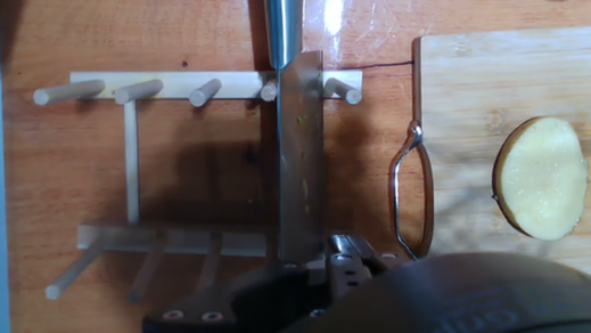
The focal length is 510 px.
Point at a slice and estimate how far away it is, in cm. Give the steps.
Location: (541, 167)
Opposite edges: (541, 118), (541, 238)
Size in the image = 238 - 118 = 120 px
Actual size ≈ 8.5 cm
Distance = focal length · actual size / size in the image = 510 · 8.5 / 120 = 36.1 cm
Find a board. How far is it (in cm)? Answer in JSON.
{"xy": [506, 76], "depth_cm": 36.5}
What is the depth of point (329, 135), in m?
0.391
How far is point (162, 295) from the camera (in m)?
0.411
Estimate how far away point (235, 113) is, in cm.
39.1
